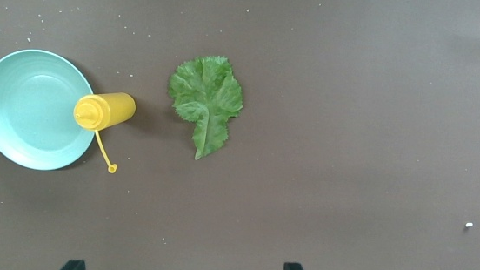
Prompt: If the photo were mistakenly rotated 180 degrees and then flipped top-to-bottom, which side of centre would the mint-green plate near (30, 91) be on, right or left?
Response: right

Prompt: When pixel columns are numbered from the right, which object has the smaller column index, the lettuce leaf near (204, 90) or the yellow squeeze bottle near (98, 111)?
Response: the lettuce leaf

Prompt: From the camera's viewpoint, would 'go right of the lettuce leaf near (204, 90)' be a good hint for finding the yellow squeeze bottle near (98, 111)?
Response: no

